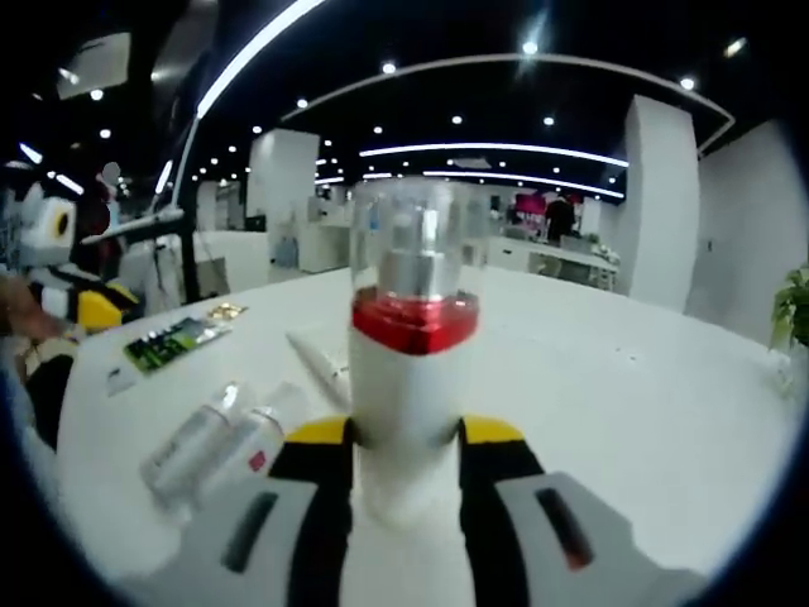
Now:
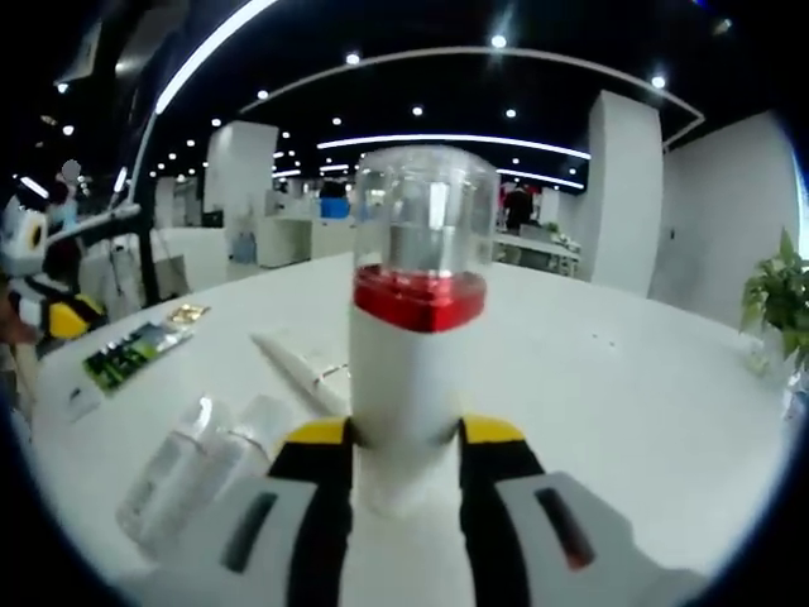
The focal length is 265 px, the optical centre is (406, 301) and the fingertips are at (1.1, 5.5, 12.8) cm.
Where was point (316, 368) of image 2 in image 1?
[335, 363]
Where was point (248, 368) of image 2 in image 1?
[278, 359]
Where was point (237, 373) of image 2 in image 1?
[267, 364]
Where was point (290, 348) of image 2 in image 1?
[316, 345]
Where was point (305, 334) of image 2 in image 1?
[334, 333]
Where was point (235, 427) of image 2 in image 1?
[258, 407]
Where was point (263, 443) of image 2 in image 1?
[281, 421]
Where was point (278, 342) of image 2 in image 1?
[307, 339]
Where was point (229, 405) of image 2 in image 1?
[255, 389]
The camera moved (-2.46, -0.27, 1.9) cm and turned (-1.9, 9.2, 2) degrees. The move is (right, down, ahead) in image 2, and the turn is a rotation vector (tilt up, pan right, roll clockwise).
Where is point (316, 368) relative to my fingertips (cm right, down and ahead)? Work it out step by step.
Match in image 1: (335, 363)
Lens distortion: too large to triangulate
Depth ≈ 19.9 cm
Right of the camera ≈ -7.2 cm
Down from the camera ≈ 5.4 cm
From the fingertips = (right, down, depth) − fingertips = (-7.2, 5.4, 19.9) − (1.1, 5.5, 12.8) = (-8.3, -0.1, 7.1) cm
Between the fingers? no
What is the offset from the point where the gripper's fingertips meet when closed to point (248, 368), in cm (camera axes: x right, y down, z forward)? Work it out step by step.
Match in image 1: (278, 359)
Lens distortion: too large to triangulate
Depth ≈ 22.5 cm
Right of the camera ≈ -15.9 cm
Down from the camera ≈ 6.7 cm
From the fingertips = (right, down, depth) − fingertips = (-15.9, 6.7, 22.5) − (1.1, 5.5, 12.8) = (-17.0, 1.2, 9.7) cm
Between the fingers? no
